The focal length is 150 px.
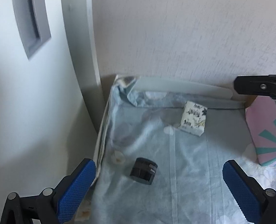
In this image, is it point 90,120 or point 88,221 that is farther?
point 90,120

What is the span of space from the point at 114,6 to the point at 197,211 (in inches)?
13.93

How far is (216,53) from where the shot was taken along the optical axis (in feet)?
0.81

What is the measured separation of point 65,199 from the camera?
2.58 inches

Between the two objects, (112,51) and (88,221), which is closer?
(88,221)

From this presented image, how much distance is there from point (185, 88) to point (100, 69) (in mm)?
190

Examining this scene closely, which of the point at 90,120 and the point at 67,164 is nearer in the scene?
the point at 67,164

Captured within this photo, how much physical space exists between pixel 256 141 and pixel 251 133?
0.03m

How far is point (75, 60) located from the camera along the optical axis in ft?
0.81

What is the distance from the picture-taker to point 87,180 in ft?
0.31

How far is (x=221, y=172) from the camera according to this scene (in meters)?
0.23

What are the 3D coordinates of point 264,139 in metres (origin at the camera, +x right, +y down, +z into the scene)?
(0.257, 0.053, 0.224)

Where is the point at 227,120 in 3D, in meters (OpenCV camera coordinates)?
(0.202, 0.017, 0.301)

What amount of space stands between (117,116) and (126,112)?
0.02m

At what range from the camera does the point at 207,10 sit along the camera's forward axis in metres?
0.19

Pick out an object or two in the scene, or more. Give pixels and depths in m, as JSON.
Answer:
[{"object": "bedsheet", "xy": [160, 212], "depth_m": 0.193}, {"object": "textured wallpapered wall", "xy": [184, 29], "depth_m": 0.222}]

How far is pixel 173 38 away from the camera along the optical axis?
0.783 feet

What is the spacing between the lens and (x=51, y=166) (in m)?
0.19
